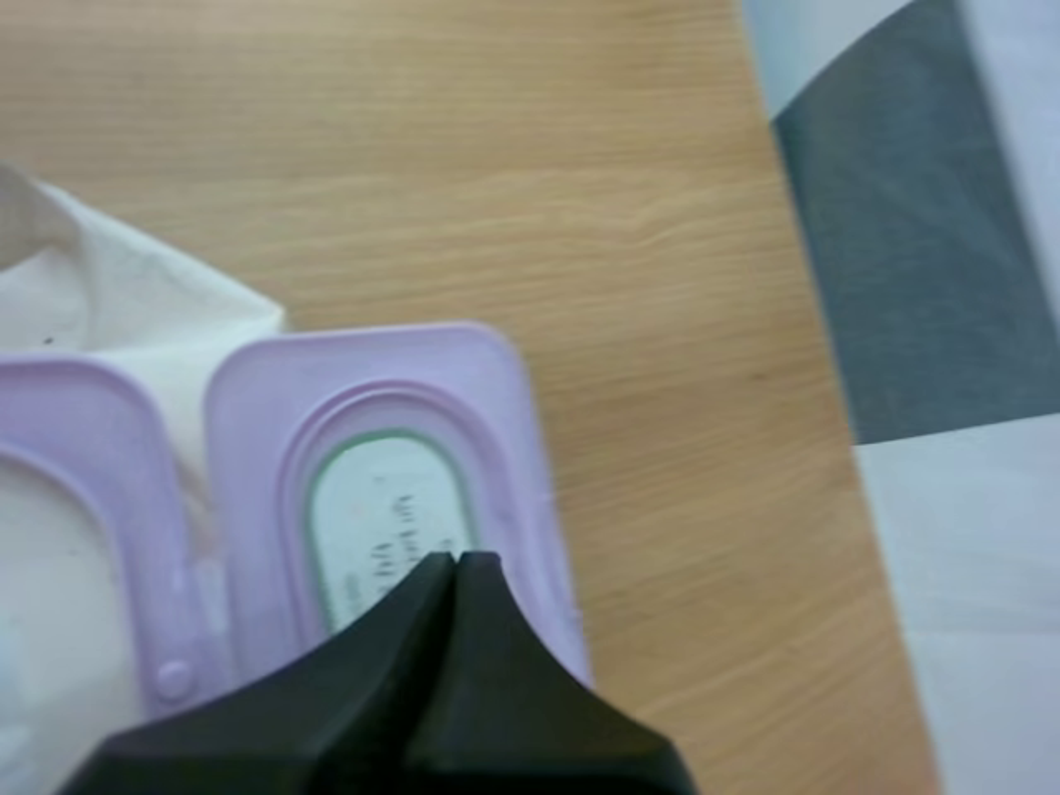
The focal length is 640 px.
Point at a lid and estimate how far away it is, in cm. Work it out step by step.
Position in the image: (390, 481)
Endpoints: (223, 524), (551, 498)
Apparent size = sqrt((551 - 223)^2 + (524 - 498)^2) = 329 px
Physical size ≈ 6.6 cm
Distance from the camera = focal length * physical size / apparent size = 640 * 6.6 / 329 = 12.8 cm
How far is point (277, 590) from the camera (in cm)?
11.3
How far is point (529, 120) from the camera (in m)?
0.23
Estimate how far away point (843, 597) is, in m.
0.26
